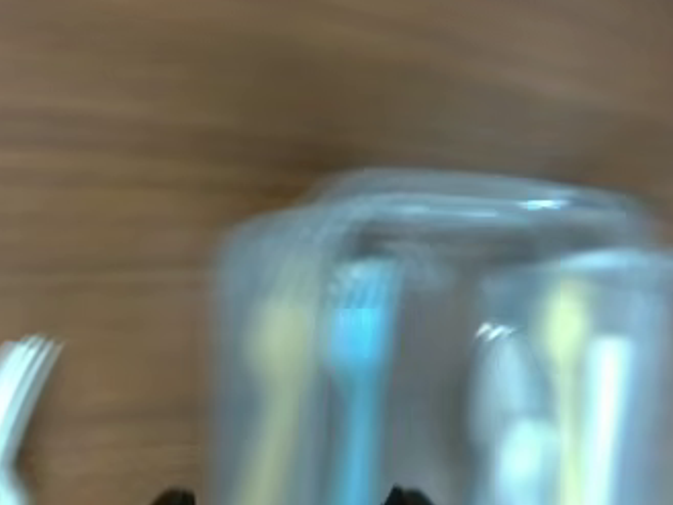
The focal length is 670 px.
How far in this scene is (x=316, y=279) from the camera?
281 mm

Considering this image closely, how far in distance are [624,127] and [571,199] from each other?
0.190 feet

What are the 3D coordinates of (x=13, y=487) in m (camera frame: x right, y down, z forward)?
(-0.114, 0.083, 0.222)

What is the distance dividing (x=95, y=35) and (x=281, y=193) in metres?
0.091

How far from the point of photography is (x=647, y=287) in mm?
397

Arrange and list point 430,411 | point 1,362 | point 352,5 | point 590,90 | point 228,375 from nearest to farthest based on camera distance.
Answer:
point 1,362, point 228,375, point 352,5, point 430,411, point 590,90

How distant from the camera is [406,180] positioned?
30.5 centimetres

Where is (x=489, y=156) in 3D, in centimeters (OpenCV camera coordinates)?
(7.4, -4.6, 33.1)

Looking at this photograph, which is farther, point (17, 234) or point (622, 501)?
point (622, 501)

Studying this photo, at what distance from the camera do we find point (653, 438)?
407 mm

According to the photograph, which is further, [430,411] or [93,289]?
[430,411]

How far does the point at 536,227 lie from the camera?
347mm

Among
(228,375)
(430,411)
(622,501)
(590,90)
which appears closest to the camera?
(228,375)

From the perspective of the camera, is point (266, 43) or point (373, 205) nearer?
point (266, 43)

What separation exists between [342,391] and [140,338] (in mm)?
93

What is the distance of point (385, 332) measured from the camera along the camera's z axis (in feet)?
0.983

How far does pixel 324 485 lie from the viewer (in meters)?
0.287

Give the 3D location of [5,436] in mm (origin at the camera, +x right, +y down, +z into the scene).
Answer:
(-115, 64, 221)

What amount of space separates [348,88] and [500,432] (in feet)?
0.601

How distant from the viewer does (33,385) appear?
0.225 metres

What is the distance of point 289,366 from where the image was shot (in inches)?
10.87

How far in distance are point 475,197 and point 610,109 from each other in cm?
10.8

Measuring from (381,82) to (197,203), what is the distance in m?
0.101
